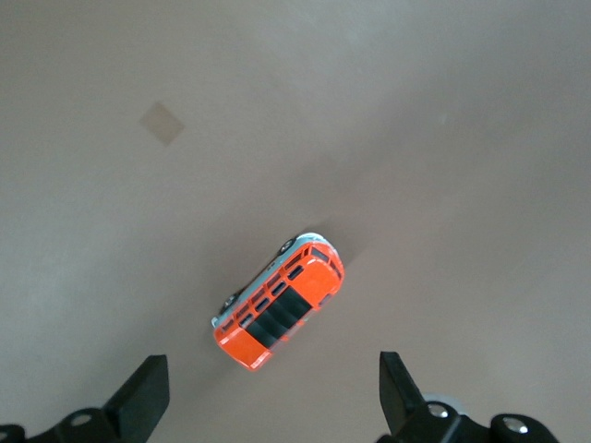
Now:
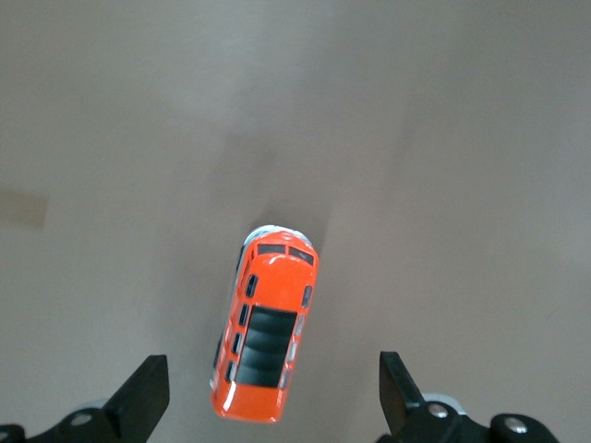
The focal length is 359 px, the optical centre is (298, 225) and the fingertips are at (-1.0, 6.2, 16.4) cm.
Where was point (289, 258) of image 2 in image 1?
[328, 268]
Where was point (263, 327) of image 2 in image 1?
[286, 304]
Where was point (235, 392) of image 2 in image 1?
[236, 336]
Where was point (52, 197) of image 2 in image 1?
[188, 126]
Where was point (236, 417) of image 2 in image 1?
[227, 352]
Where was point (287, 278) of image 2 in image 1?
[320, 281]
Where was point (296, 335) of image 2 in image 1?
[303, 321]
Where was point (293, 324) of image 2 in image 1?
[305, 312]
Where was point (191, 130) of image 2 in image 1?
[306, 139]
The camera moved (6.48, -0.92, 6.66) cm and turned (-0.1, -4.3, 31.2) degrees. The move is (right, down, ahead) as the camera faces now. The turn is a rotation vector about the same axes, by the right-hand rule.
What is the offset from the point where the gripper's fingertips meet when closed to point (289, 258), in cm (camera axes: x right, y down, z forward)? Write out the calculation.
Match in image 1: (328, 268)
Lens distortion: small
Corrected for the turn = (328, 268) rotated by (0.1, 4.3, -31.2) degrees = (372, 239)
Shift in x = 372 - 289 = 83 px
Pixels from centre = 372 - 298 = 74 px
Depth = (focal length × move right - pixels from centre × move ahead) / shift = (359 × 6.48 - 74 × 6.66) / 83 = (2326.32 - 492.84) / 83 = 1833.48 / 83 = 22.1 cm
Right of the camera = (x - centre x) × depth / focal length = (289 - 298) × 22.1 / 359 = -0.6 cm
Down from the camera = (y - centre y) × depth / focal length = (258 - 225) × 22.1 / 359 = 2.0 cm
Offset = (right, down, depth) - fingertips = (-0.6, 2.0, 22.1) - (-1.0, 6.2, 16.4) = (0.4, -4.2, 5.7) cm
Between the fingers? no
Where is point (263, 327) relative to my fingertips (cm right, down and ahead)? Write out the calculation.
Match in image 1: (286, 304)
Lens distortion: small
Corrected for the turn = (286, 304) rotated by (0.1, 4.3, -31.2) degrees = (354, 291)
Shift in x = 354 - 263 = 91 px
Pixels from centre = 354 - 298 = 56 px
Depth = (focal length × move right - pixels from centre × move ahead) / shift = (359 × 6.48 - 56 × 6.66) / 91 = (2326.32 - 372.96) / 91 = 1953.36 / 91 = 21.5 cm
Right of the camera = (x - centre x) × depth / focal length = (263 - 298) × 21.5 / 359 = -2.1 cm
Down from the camera = (y - centre y) × depth / focal length = (327 - 225) × 21.5 / 359 = 6.1 cm
Offset = (right, down, depth) - fingertips = (-2.1, 6.1, 21.5) - (-1.0, 6.2, 16.4) = (-1.1, -0.1, 5.1) cm
Between the fingers? no
